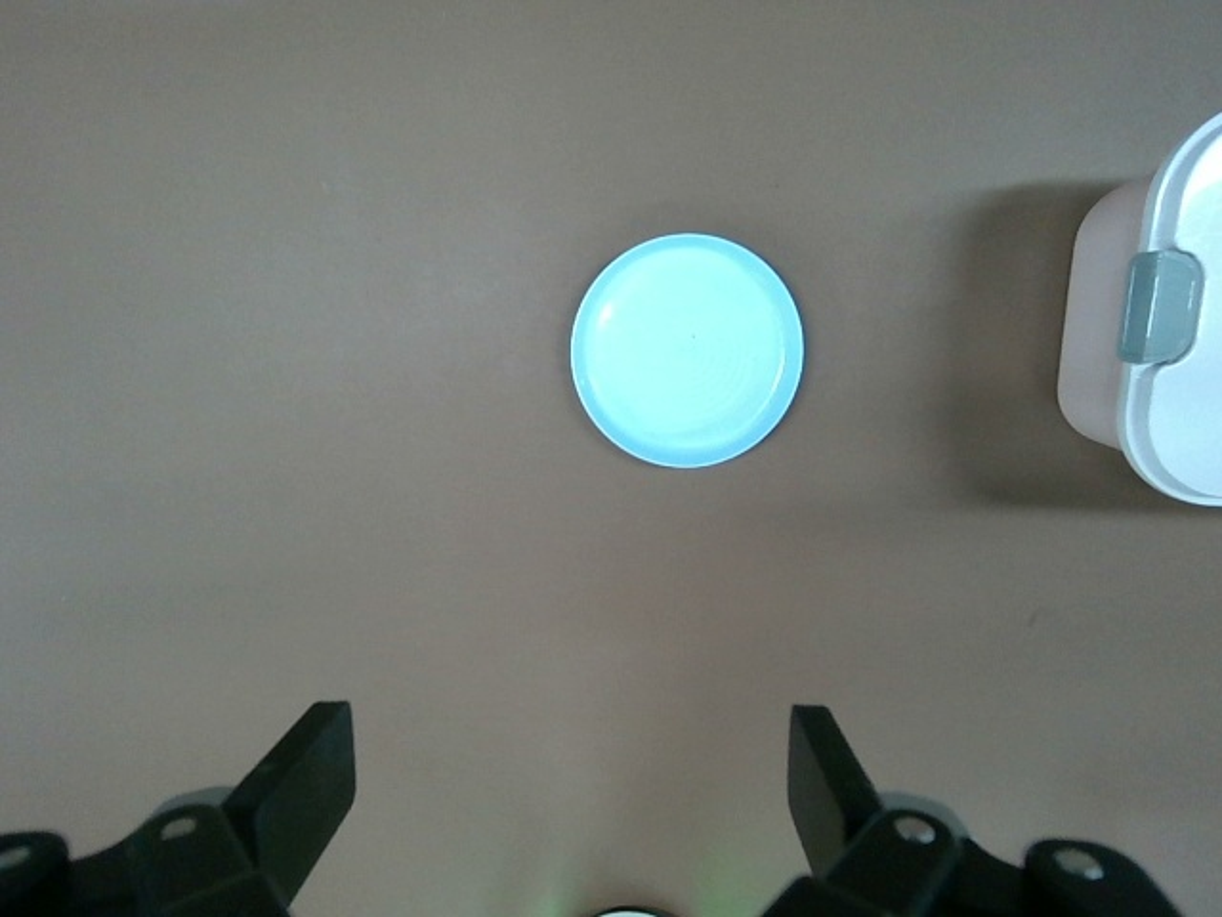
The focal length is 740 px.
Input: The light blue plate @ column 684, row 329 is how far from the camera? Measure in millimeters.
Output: 600
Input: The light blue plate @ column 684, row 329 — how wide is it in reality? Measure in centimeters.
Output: 18.5
